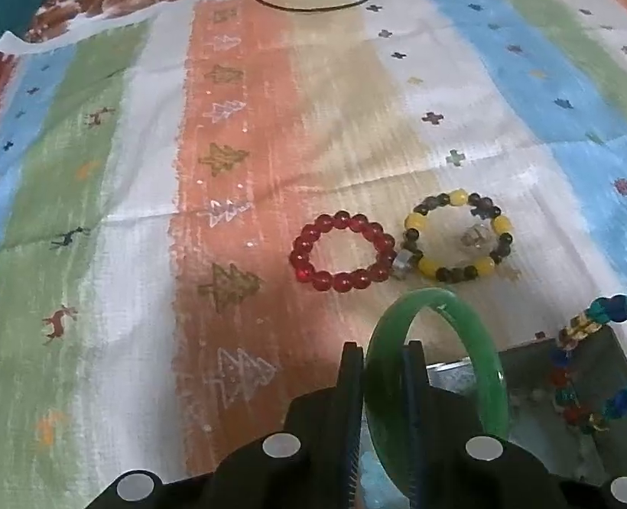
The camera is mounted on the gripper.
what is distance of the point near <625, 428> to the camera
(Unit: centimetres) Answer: 20.3 cm or so.
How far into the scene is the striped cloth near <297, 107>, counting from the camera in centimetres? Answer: That's 42.7 cm.
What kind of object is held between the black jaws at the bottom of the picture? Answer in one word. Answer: Bangle
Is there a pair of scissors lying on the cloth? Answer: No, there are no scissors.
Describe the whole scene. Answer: A black gripper holds a smooth green bangle over a grey container at the lower right. Behind it, a red beaded bracelet and a yellow-and-black beaded bracelet lie on a cloth with wide coloured stripes and small printed trees and animals. Another multicoloured beaded bracelet hangs over the container's edge.
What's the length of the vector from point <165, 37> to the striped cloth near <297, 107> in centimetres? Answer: They're about 24.9 cm apart.
